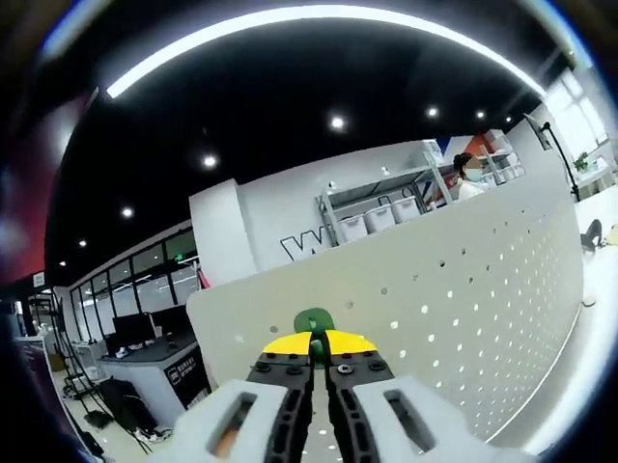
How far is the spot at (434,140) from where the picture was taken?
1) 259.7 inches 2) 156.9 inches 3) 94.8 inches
3)
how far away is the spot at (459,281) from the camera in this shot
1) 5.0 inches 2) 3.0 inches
1)
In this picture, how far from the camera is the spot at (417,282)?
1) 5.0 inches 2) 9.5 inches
1)
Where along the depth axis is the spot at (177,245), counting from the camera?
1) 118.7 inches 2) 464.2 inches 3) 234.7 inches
1)
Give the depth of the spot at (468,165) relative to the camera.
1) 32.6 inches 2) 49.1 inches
2)
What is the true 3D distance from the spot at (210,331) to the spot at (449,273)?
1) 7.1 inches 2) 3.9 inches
1)
